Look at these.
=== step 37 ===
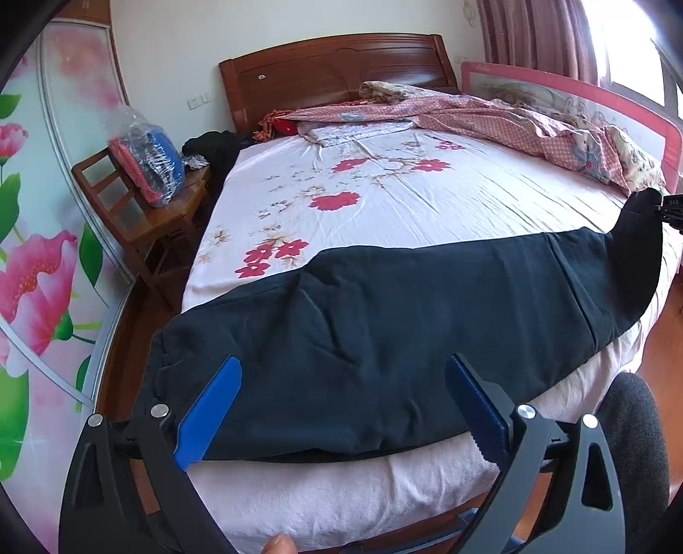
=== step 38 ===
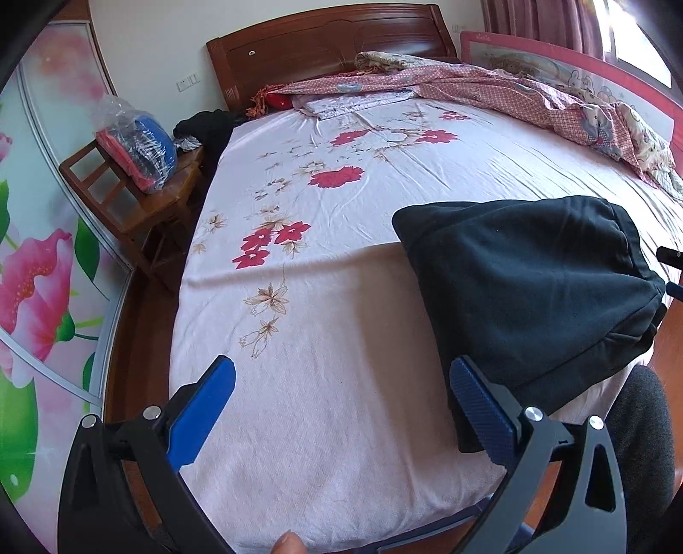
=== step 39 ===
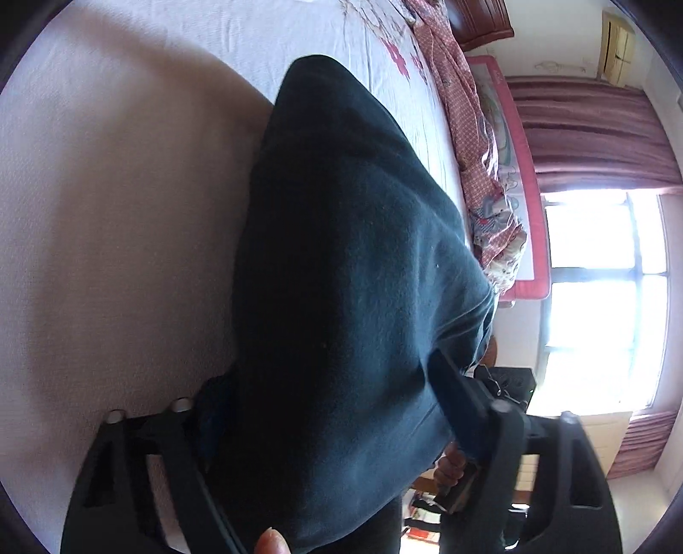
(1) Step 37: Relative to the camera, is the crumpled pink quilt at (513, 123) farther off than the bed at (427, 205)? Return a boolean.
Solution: true
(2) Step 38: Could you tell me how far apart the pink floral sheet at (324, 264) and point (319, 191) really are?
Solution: 0.185 meters
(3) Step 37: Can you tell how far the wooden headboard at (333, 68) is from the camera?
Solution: 1.369 meters
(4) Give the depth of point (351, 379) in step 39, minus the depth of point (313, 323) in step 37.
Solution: -0.183 meters
